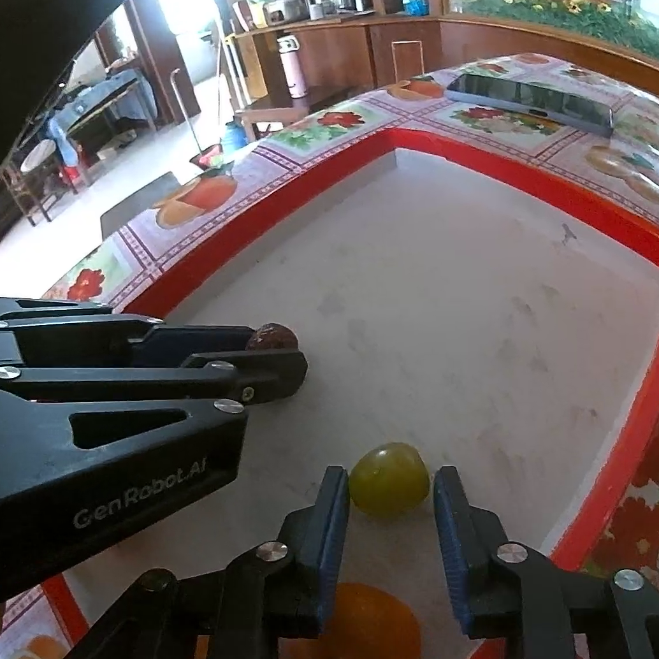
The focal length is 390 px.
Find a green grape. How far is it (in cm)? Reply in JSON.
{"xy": [390, 478], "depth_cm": 11.2}
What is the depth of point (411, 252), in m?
0.189
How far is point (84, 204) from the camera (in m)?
2.001
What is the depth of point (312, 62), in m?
1.119
